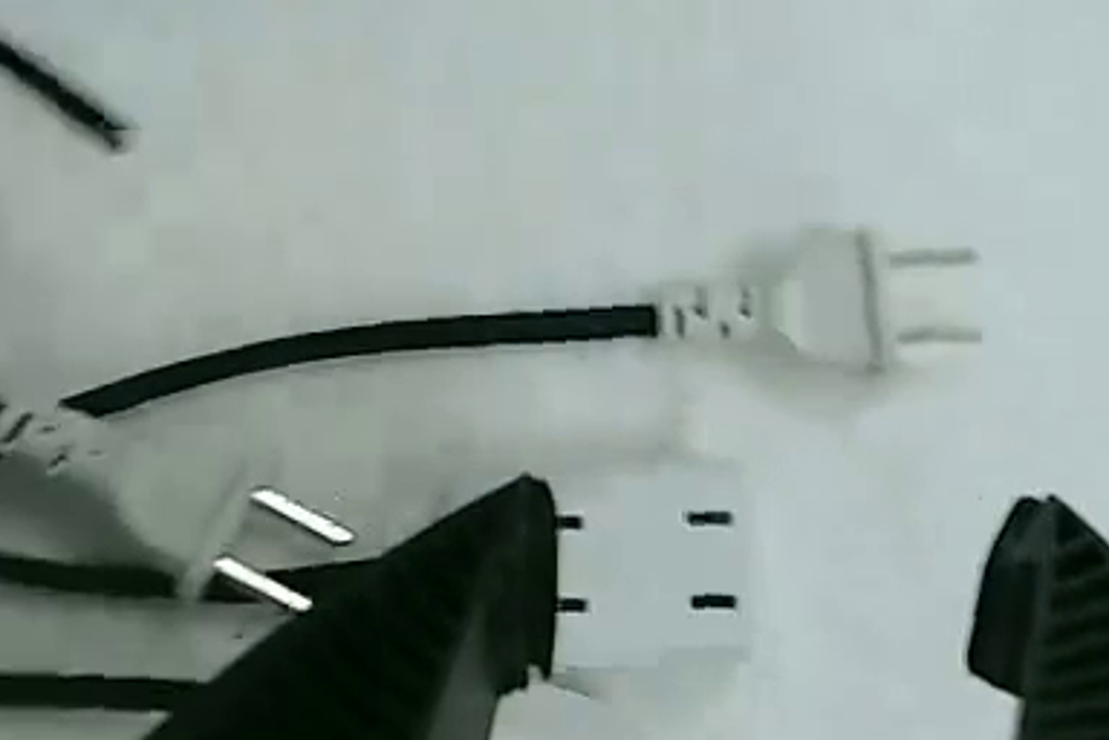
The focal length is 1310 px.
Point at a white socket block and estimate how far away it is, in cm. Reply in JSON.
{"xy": [657, 573], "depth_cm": 19.4}
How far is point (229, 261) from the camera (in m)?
0.219
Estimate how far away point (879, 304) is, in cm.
21.1
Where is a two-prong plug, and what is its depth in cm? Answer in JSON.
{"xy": [844, 302], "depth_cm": 21.4}
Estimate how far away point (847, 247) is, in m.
0.215
